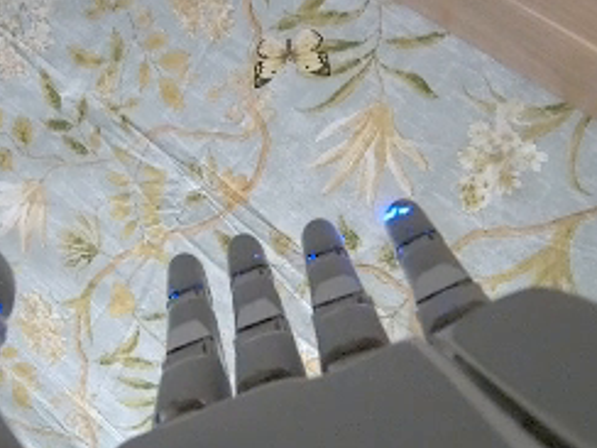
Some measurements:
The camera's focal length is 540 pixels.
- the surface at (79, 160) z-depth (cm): 64.4
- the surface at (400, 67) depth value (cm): 58.4
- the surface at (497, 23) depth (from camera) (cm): 46.4
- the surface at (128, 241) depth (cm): 64.3
